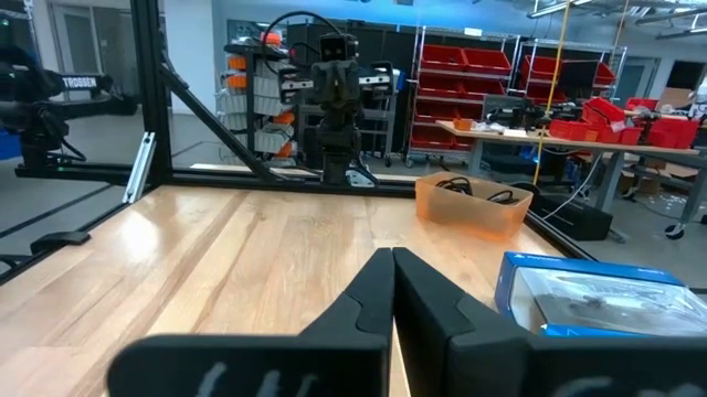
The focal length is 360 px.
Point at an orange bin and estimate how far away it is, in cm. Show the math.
Position in the image: (484, 218)
Opposite edges: (416, 190), (522, 218)
Size in pixels = sqrt((522 - 416)^2 + (218 - 190)^2) = 110 px
Real size: about 19.1 cm
Distance = focal length * real size / size in pixels = 360 * 19.1 / 110 = 62.5 cm
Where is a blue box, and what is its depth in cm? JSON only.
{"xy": [570, 298], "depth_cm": 32.4}
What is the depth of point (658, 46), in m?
4.76
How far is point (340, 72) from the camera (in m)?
0.50
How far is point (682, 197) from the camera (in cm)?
368.2
